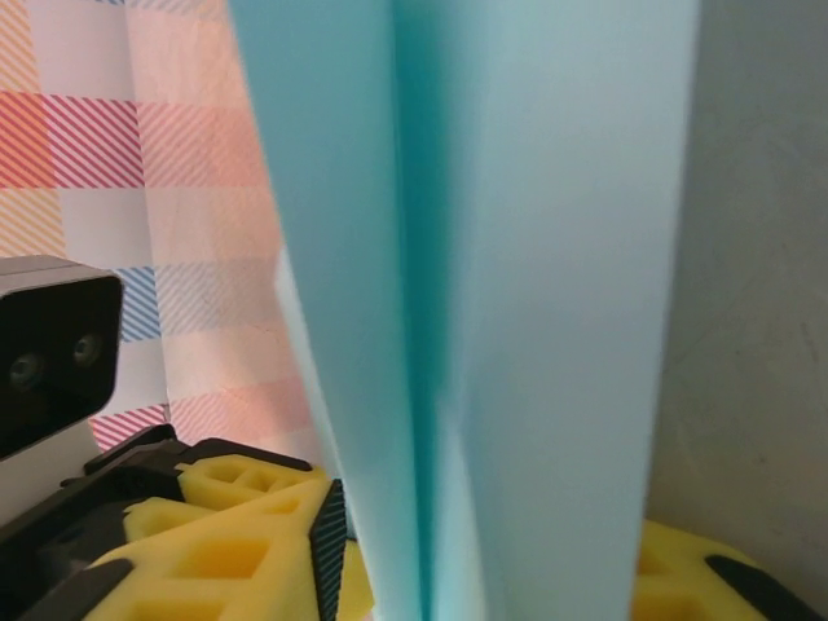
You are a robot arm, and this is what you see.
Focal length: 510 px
Prompt: How far does the folded paper at pixel (544, 259) sit to either side of the jaws (mm)? Roughly is fine.
Response: 17 mm right

Prompt: In the camera on the hand, the folded paper at pixel (544, 259) is how much up or down from the gripper center line (mm)? Roughly is fine.
Response: 48 mm up

